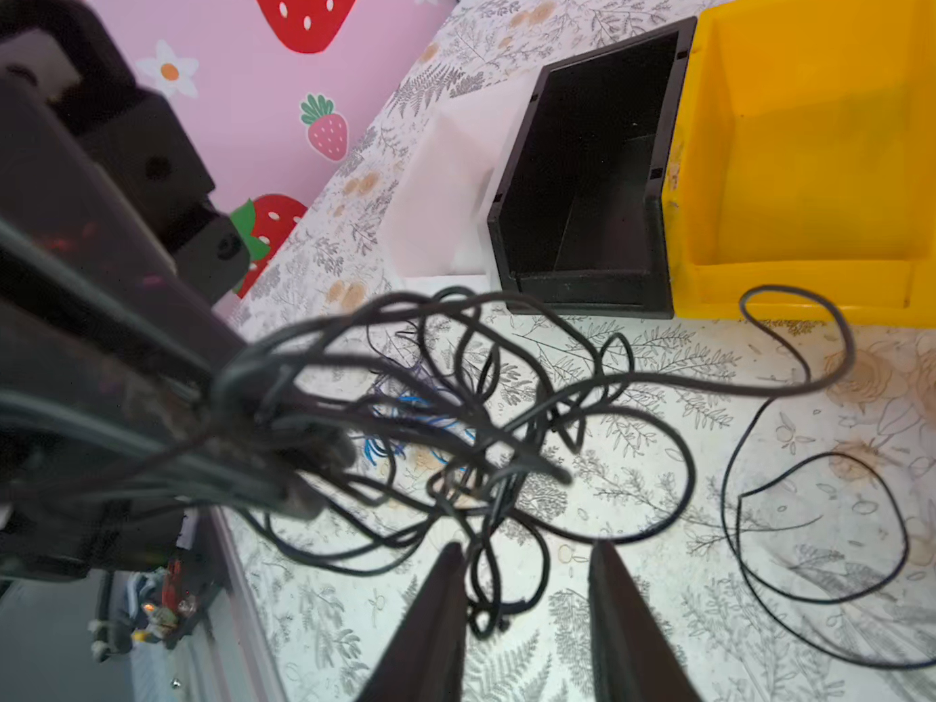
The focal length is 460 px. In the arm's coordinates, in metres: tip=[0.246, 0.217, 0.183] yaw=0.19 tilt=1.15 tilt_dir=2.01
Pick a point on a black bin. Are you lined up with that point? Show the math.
Black bin: pixel (573, 221)
Where the gripper would land if lowered vertically: (700, 616)
Offset right in the image: about -0.041 m
Offset up in the image: about 0.260 m
Image right, in the arm's axes = (cos(yaw), sin(yaw)) = (cos(0.19), sin(0.19)) = (0.982, 0.189)
Image up, in the arm's axes = (-sin(yaw), cos(yaw)) = (-0.189, 0.982)
Move = offset right * image right + offset up * image up = -0.041 * (0.982, 0.189) + 0.260 * (-0.189, 0.982) = (-0.089, 0.248) m
Goal = tip + move = (0.246, 0.217) + (-0.089, 0.248) = (0.157, 0.465) m
Length of the move = sqrt((-0.089)^2 + 0.248^2) = 0.263 m
Lined up (within 0.02 m)? 0.263 >= 0.02, so no
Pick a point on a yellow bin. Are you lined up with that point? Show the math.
Yellow bin: pixel (822, 172)
Where the gripper would land if lowered vertically: (700, 616)
Offset right in the image: about 0.126 m
Offset up in the image: about 0.215 m
Image right, in the arm's axes = (cos(yaw), sin(yaw)) = (cos(0.19), sin(0.19)) = (0.982, 0.189)
Image up, in the arm's axes = (-sin(yaw), cos(yaw)) = (-0.189, 0.982)
Move = offset right * image right + offset up * image up = 0.126 * (0.982, 0.189) + 0.215 * (-0.189, 0.982) = (0.083, 0.235) m
Goal = tip + move = (0.246, 0.217) + (0.083, 0.235) = (0.329, 0.452) m
Length of the move = sqrt(0.083^2 + 0.235^2) = 0.249 m
Lined up (within 0.02 m)? 0.249 >= 0.02, so no
